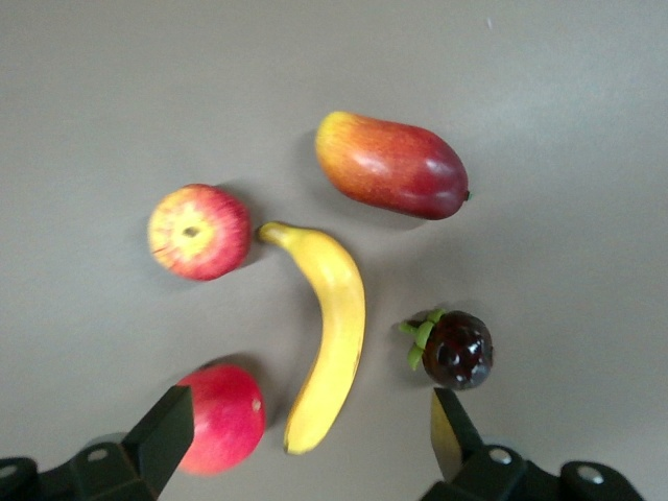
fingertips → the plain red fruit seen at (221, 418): 6.0 inches
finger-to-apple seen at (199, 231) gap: 6.3 inches
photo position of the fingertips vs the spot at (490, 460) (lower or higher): higher
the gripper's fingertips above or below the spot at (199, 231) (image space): below
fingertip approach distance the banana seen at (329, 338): 5.9 inches
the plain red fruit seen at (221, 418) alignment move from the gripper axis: left: 2.8 inches and down: 2.5 inches
